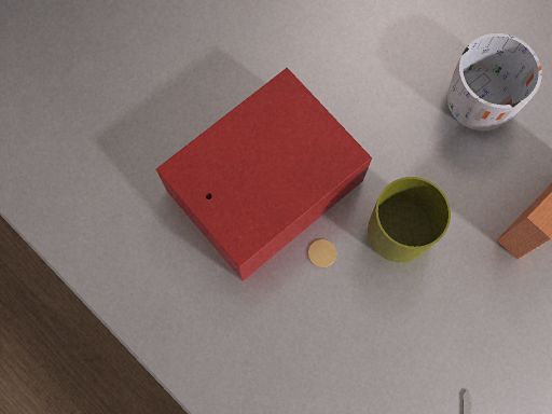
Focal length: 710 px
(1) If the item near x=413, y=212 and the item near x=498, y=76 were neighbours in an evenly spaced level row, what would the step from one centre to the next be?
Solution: about 125 mm
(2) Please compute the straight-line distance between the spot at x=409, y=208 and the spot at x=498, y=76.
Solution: about 131 mm
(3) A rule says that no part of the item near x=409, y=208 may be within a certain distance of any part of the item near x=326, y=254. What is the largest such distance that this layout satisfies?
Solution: about 26 mm
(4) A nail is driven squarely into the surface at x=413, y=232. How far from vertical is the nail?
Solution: about 0°
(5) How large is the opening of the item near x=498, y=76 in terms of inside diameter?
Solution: about 53 mm
